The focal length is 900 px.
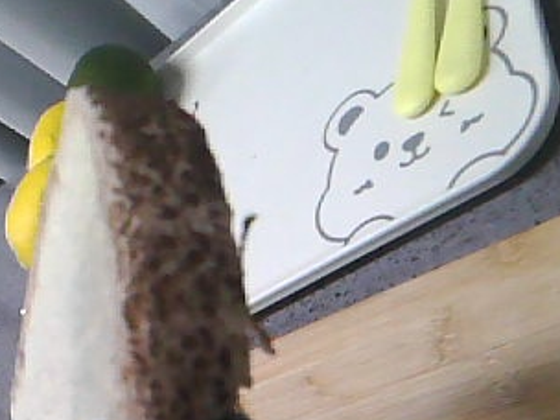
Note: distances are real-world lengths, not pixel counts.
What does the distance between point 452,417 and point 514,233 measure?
3.10 inches

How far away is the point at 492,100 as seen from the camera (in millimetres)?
381

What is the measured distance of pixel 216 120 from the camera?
559 millimetres

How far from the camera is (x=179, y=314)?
0.099 metres

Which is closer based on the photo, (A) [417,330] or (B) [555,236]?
(B) [555,236]

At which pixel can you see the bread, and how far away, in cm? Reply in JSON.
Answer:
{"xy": [131, 354], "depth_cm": 9.7}

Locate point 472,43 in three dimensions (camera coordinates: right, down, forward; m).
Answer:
(0.081, -0.071, 0.404)

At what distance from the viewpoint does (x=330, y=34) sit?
0.510 m

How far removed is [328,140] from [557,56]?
118 mm

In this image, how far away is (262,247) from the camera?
448 mm

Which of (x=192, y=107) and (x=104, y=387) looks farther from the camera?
(x=192, y=107)

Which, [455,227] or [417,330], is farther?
[455,227]

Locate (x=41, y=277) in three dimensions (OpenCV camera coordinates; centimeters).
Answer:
(-3.7, 1.0, 13.7)

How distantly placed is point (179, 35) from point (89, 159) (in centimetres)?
60.9

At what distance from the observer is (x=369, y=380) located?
330mm

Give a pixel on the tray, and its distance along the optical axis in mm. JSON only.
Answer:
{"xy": [382, 94], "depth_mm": 442}

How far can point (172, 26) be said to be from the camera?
0.703 meters

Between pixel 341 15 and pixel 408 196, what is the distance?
16.0cm

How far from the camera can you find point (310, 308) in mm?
399
